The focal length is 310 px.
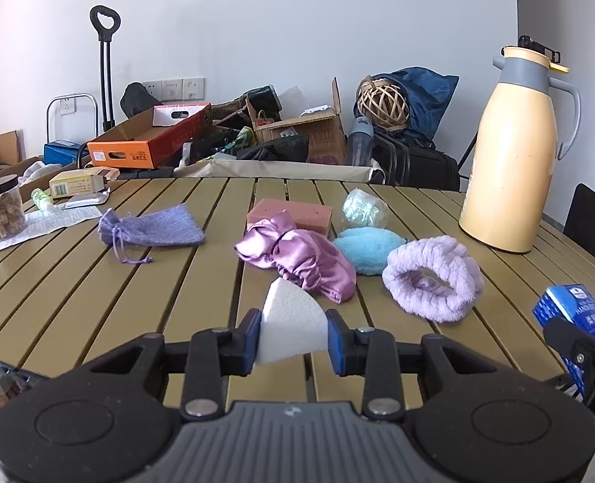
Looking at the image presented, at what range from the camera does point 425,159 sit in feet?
2.76

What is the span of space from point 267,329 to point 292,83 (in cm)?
113.7

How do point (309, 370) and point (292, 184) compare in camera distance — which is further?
point (292, 184)

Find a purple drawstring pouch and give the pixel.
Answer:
[150,228]

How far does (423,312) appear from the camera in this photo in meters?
0.26

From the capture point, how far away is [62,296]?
25.3 cm

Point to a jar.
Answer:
(1, 207)

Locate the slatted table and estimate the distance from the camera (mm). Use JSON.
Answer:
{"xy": [87, 295], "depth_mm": 262}

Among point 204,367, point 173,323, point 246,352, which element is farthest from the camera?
point 173,323

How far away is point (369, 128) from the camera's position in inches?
31.96

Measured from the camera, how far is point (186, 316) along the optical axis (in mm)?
256

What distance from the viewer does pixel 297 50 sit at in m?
1.02

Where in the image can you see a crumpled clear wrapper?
[363, 209]

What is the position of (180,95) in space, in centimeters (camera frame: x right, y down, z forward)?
(-44.7, -55.9, 104.9)

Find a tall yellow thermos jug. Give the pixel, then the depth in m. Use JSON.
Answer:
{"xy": [514, 169], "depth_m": 0.357}

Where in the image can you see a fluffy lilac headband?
(434, 284)

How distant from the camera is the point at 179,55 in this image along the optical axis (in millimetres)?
982

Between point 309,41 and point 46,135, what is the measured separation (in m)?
1.22

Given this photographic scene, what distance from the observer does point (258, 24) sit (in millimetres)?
961

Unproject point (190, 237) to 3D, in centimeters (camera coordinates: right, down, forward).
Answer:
(-13.2, -0.4, 37.2)

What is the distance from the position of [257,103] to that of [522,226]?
836 millimetres

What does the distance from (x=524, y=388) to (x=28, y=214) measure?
0.68m

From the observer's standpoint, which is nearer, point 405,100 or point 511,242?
point 511,242
